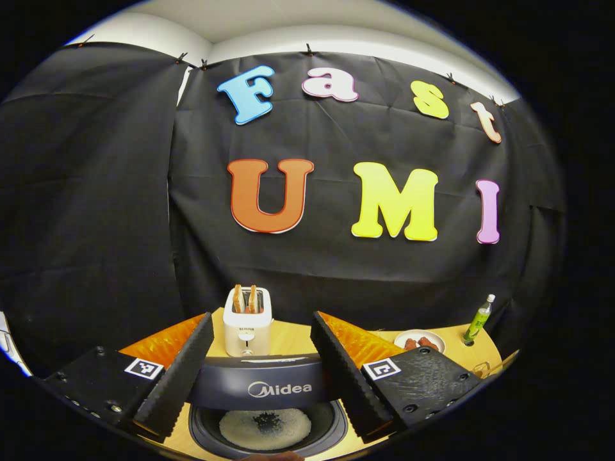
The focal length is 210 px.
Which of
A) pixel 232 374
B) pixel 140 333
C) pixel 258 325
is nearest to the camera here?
pixel 232 374

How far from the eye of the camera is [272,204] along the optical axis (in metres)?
0.670

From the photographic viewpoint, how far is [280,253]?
68.2cm

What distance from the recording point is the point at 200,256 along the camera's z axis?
2.343 ft

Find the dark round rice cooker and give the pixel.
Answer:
[267,410]

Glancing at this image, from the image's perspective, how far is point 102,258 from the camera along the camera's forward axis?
40.7 centimetres

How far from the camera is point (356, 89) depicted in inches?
23.55

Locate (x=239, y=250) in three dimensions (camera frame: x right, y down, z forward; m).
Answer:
(-0.239, 0.081, 0.688)

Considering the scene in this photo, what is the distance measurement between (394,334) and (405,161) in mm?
665

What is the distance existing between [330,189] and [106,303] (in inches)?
36.10

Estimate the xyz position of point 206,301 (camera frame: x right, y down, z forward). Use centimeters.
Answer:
(-41.4, 34.4, 73.9)

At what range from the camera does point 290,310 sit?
70.1 cm

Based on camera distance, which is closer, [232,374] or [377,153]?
[232,374]

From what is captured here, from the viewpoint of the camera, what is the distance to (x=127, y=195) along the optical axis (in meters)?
0.482

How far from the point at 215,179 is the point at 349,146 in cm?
49.2

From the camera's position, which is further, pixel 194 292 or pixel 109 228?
pixel 194 292

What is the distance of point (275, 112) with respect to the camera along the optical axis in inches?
24.88

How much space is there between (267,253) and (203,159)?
1.530 ft
